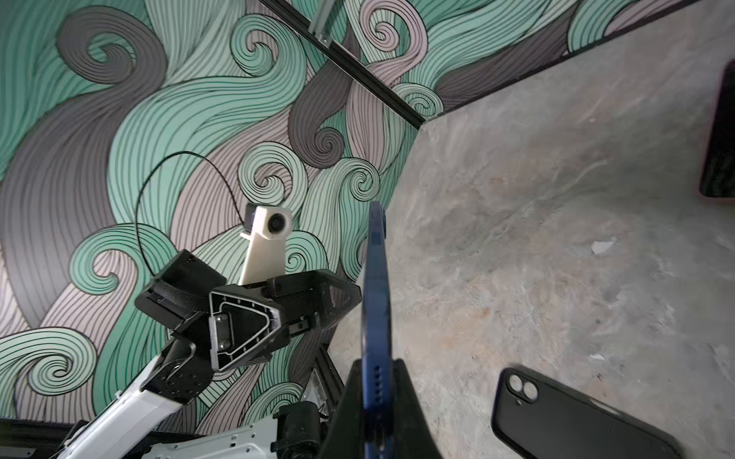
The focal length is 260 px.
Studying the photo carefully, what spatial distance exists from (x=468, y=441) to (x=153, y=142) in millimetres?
799

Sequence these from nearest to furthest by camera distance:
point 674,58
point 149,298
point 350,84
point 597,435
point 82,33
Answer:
point 597,435 < point 149,298 < point 674,58 < point 82,33 < point 350,84

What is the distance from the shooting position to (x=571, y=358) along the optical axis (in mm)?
279

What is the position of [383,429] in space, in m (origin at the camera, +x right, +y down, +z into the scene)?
(0.001, 0.047, 0.063)

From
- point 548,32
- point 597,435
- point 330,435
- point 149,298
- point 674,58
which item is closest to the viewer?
point 330,435

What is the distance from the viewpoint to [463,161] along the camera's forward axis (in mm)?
570

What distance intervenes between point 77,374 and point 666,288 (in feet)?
3.246

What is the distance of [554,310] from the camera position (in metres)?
0.310

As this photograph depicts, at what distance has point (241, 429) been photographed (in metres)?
0.430

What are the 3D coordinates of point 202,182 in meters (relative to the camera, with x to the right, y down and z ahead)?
(-0.426, -0.099, 0.628)

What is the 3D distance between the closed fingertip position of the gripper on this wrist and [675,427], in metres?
0.282

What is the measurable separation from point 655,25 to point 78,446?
897mm

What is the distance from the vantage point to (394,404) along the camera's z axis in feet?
0.215

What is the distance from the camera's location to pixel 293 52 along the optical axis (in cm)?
69.7

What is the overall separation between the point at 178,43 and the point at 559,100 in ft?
2.599

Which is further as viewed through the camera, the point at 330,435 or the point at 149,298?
the point at 149,298

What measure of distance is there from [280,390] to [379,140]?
0.766 meters

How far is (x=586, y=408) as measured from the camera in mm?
252

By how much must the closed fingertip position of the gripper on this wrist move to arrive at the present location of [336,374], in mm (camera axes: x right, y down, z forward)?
(-103, 300, 559)

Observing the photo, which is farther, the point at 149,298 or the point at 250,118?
the point at 250,118

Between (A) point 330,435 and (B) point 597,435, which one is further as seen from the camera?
(B) point 597,435

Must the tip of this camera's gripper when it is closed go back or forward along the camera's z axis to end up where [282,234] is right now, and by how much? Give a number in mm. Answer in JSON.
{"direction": "forward", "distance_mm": 191}

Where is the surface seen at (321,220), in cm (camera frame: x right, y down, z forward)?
(-16.5, -1.4, 76.8)

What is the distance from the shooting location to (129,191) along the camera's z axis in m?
0.569

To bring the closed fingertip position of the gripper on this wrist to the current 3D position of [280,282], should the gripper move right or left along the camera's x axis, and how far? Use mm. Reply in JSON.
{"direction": "left", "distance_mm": 103}

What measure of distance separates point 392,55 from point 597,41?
428 millimetres

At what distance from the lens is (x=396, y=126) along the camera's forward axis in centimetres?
85.2
